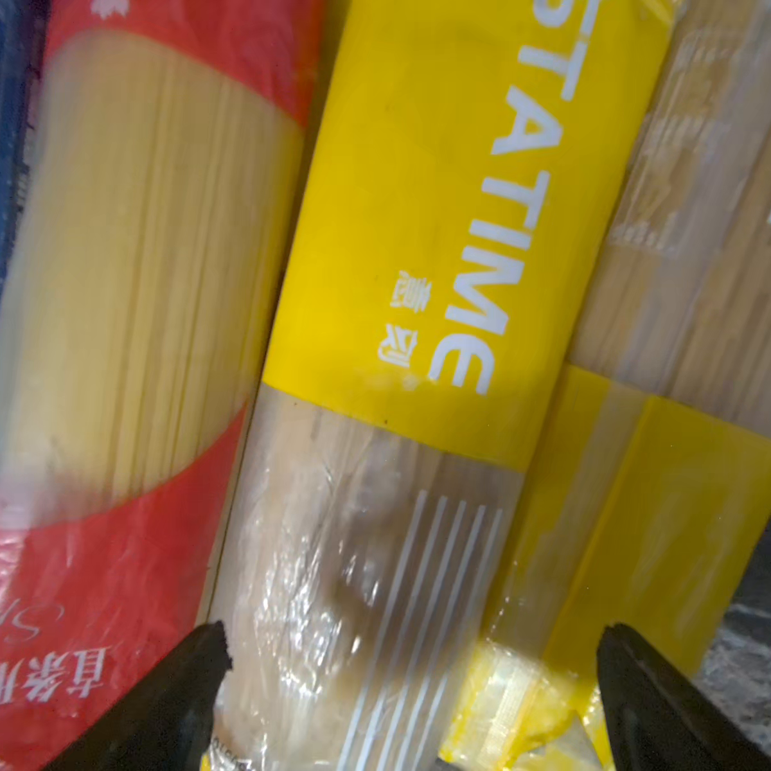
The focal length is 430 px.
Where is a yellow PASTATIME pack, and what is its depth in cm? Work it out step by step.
Pixel: (485, 110)
Endpoints: (316, 147), (600, 241)
Size in pixels = √((600 − 316)² + (241 − 147)²) = 299 px
Physical size ≈ 8.0 cm
Distance from the camera = focal length × physical size ÷ size in pixels = 430 × 8.0 ÷ 299 = 11.5 cm
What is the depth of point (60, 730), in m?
0.110
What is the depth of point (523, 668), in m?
0.126
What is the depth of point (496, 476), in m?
0.113
